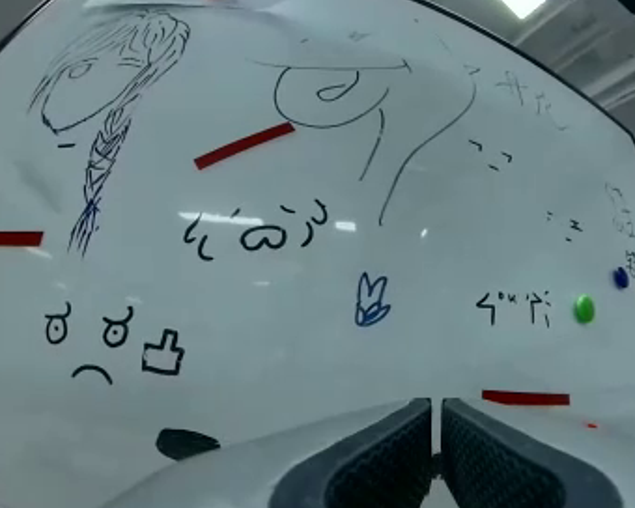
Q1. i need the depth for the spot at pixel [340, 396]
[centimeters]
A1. approximately 16.6 centimeters

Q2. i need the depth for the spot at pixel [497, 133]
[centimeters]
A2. approximately 27.2 centimeters

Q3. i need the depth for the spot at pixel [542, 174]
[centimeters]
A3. approximately 26.1 centimeters

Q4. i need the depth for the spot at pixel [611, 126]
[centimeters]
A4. approximately 37.6 centimeters

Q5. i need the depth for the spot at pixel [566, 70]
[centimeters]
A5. approximately 140.3 centimeters

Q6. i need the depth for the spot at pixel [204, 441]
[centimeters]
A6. approximately 15.2 centimeters

